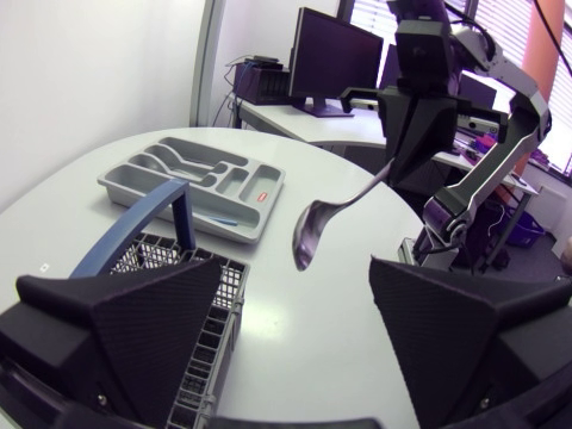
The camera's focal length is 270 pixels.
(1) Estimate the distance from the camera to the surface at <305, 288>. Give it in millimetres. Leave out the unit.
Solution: 421
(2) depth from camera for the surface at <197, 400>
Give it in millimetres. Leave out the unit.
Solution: 159
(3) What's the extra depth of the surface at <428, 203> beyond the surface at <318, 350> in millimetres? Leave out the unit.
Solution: 106
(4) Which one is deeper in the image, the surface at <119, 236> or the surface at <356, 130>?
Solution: surface at <356, 130>
